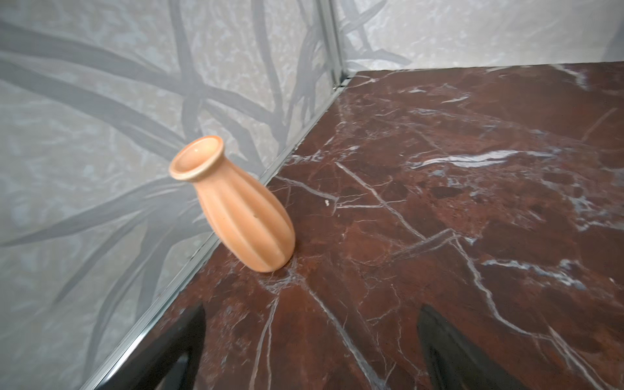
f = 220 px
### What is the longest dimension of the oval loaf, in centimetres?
I can't find the oval loaf in this picture.

